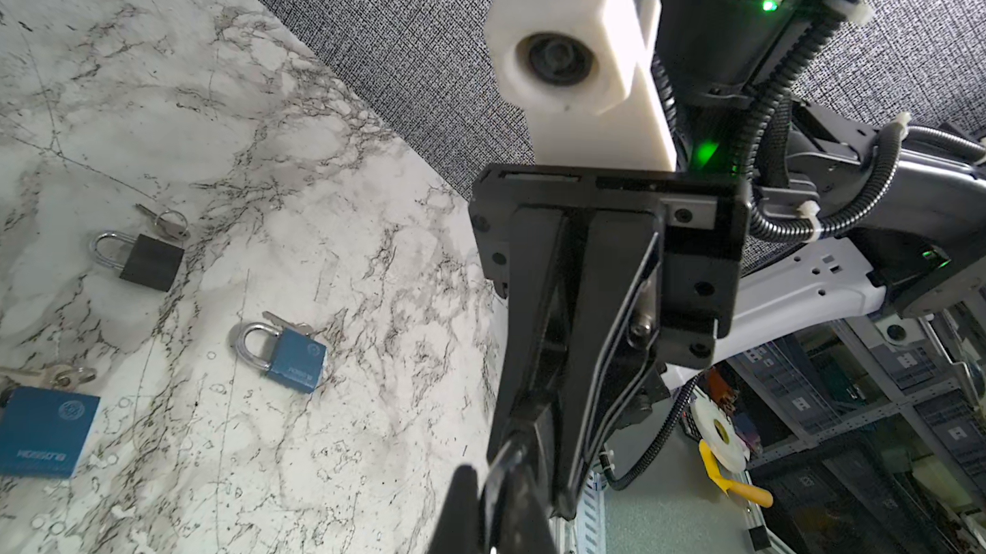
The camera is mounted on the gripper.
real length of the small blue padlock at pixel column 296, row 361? approximately 6.9 cm
